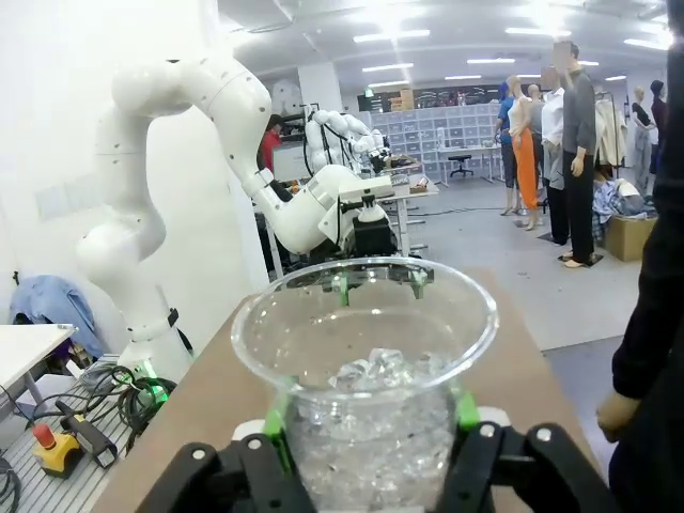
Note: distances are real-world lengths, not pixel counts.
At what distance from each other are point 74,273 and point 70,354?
0.504 meters

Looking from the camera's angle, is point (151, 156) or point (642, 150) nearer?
point (151, 156)

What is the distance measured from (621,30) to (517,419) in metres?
5.501

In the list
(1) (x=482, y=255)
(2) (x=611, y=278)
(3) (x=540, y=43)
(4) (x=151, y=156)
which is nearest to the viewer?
(4) (x=151, y=156)

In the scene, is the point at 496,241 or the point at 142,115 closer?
the point at 142,115

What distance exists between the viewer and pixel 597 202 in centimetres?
290.4

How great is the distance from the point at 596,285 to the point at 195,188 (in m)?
2.664

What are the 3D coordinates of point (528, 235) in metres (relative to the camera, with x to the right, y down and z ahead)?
(1.842, -0.322, 3.487)

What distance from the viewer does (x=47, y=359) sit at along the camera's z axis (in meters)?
1.782

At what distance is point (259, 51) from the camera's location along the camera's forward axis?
4034 mm

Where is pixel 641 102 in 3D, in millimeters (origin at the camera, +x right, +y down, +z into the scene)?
(3933, -2183, 3577)

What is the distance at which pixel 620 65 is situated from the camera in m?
4.514

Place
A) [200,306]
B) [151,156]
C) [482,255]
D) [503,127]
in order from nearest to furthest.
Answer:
1. [151,156]
2. [200,306]
3. [482,255]
4. [503,127]

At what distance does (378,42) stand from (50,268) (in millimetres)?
4399

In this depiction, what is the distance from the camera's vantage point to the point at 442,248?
11.424 ft

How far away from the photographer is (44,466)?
0.499m

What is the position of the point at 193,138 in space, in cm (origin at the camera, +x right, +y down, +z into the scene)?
(-67.5, -59.0, 158.6)

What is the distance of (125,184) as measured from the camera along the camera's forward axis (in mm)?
636

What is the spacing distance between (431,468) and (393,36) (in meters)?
4.989

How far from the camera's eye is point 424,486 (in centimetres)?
9.5

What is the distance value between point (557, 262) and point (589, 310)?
2.653ft

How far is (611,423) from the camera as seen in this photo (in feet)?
1.429

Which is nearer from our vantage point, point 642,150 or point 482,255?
point 482,255
